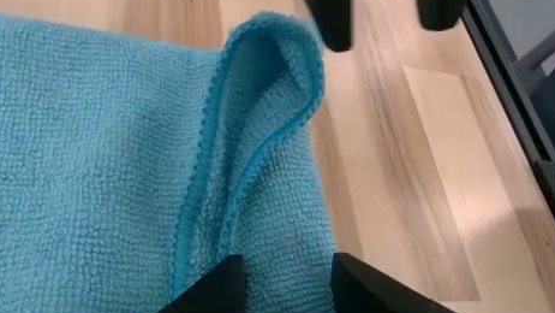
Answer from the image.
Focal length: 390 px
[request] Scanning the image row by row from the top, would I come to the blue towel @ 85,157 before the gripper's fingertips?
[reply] yes
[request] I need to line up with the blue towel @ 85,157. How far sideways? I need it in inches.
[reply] 2 in to the left
